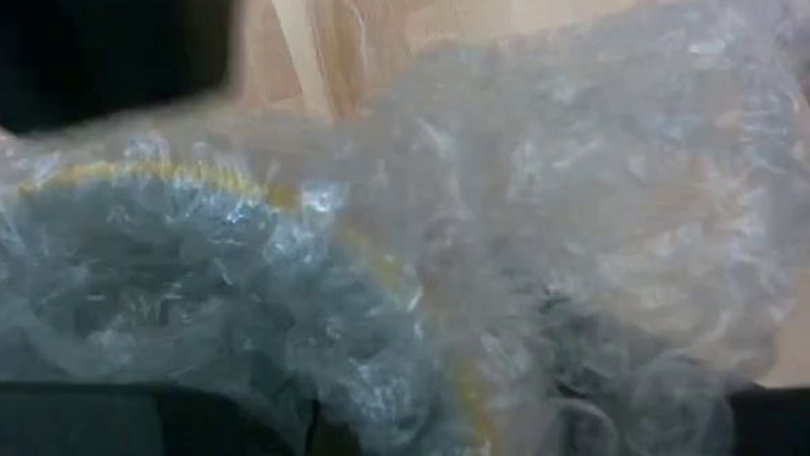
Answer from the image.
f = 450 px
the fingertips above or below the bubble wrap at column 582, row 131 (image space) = below
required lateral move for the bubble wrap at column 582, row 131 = right
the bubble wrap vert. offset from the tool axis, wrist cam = 2.5 cm up
